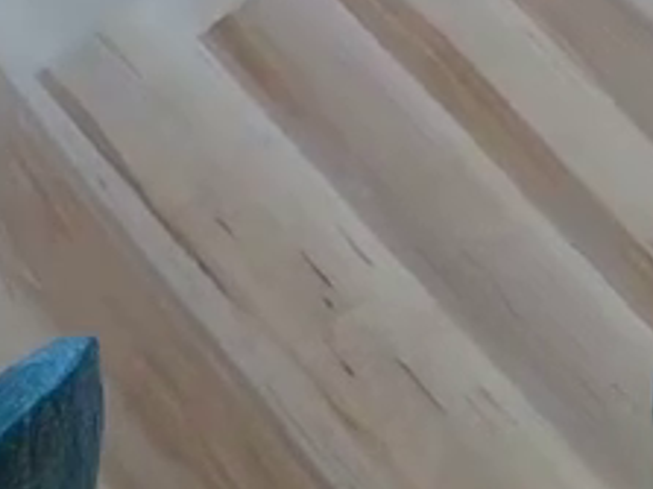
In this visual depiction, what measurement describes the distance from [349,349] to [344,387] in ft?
0.037

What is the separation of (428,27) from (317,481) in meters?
0.145

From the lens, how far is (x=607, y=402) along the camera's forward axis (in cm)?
28.4

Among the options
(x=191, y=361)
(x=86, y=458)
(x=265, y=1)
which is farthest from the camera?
(x=265, y=1)

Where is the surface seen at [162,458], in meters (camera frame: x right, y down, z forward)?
(-0.046, 0.060, 0.267)

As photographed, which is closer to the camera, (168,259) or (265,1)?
(168,259)

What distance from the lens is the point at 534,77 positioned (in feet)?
1.000

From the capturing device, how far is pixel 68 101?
0.287m

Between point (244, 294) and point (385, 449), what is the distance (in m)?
0.060

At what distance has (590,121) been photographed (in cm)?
30.3

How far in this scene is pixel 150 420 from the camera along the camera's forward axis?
0.883ft

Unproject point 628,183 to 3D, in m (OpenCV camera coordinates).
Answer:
(0.094, -0.020, 0.300)

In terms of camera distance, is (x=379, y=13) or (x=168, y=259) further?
(x=379, y=13)

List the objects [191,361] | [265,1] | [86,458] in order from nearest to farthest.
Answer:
[86,458], [191,361], [265,1]

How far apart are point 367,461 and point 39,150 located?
13.3 cm

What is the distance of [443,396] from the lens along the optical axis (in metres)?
0.279

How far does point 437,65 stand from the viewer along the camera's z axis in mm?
302

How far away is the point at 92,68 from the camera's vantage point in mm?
290

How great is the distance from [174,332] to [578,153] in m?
0.137

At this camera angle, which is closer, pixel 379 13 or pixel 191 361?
pixel 191 361

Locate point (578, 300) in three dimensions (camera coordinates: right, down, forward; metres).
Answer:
(0.076, 0.017, 0.290)

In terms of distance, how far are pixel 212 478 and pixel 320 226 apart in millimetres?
79

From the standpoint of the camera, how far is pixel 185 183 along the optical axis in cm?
28.5
